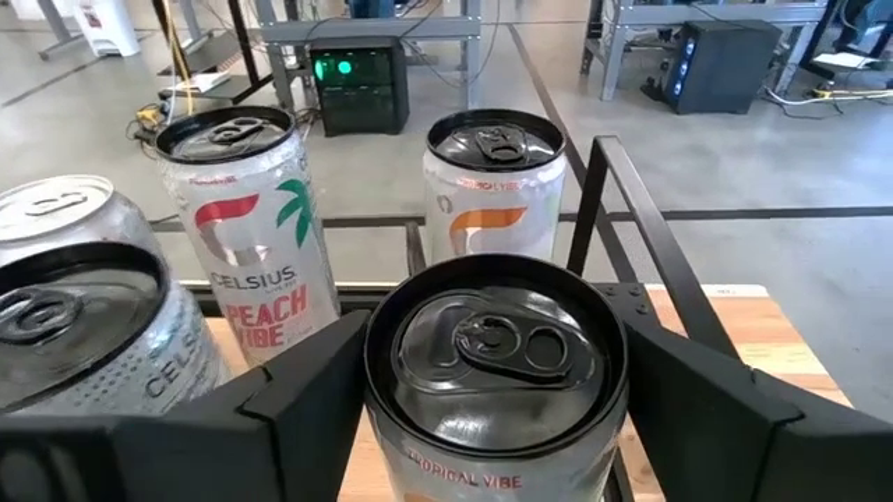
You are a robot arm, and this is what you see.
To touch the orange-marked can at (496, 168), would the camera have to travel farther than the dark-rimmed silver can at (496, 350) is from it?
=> Yes
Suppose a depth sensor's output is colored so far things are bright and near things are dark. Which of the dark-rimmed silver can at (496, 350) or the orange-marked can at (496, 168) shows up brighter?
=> The orange-marked can
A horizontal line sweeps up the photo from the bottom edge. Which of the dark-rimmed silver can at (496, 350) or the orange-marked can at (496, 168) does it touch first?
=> The dark-rimmed silver can
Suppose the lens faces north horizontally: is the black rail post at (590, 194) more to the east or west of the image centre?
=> East
